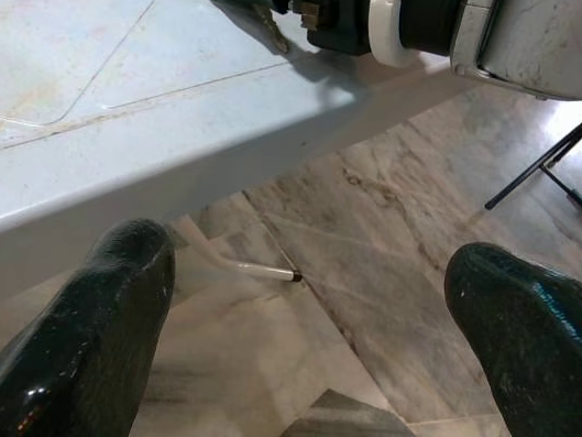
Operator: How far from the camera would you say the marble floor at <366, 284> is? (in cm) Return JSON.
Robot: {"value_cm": 102.4}
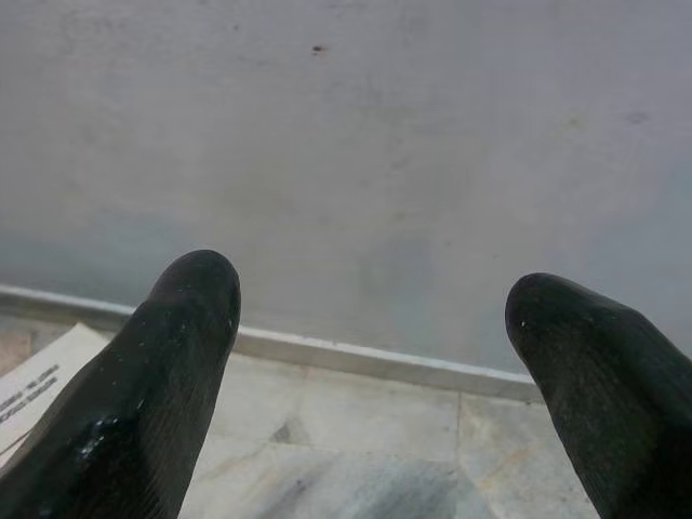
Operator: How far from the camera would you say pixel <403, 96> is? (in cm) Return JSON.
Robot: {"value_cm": 54.9}
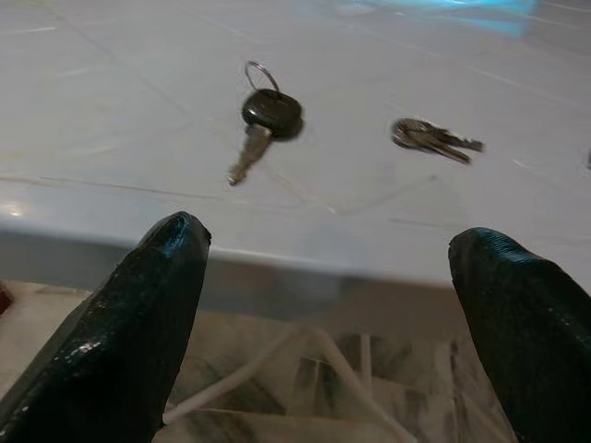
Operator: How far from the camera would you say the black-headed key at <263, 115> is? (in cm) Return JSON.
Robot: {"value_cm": 21.2}
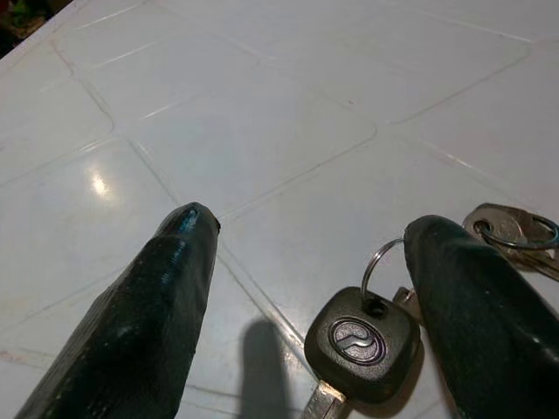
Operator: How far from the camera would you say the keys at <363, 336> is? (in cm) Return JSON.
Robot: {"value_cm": 10.5}
